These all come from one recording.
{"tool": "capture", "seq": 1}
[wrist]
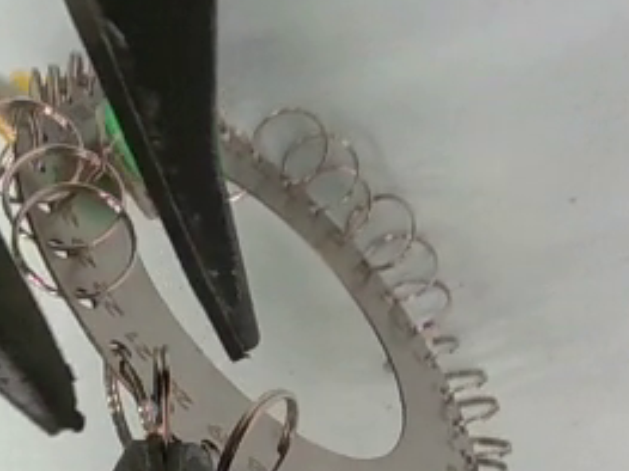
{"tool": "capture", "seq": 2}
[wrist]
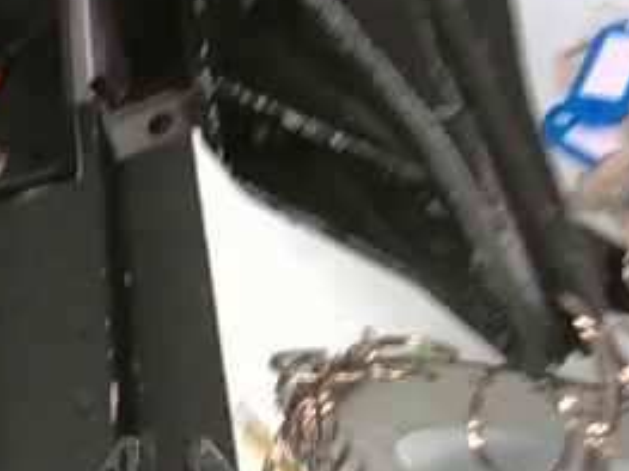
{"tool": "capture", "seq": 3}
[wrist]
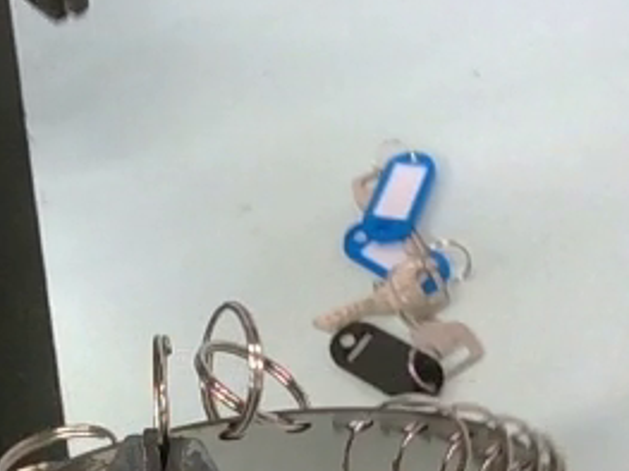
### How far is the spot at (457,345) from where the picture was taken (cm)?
36.9 cm.

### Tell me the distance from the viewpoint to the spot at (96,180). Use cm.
45.3 cm.

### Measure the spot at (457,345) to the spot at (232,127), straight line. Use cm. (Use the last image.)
16.0 cm.

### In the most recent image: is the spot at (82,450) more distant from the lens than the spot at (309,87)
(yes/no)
No.

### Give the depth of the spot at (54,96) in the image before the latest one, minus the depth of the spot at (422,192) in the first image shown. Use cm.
13.2 cm.

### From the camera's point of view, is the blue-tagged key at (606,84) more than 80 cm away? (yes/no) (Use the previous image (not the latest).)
No.

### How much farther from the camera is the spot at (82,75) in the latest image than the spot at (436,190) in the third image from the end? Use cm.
21.1 cm.

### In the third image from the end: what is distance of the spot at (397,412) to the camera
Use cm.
28.8 cm.

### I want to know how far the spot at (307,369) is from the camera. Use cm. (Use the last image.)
37.2 cm.

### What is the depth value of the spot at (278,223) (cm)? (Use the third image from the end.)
28.1 cm.

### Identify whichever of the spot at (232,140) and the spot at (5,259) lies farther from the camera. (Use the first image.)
The spot at (232,140).

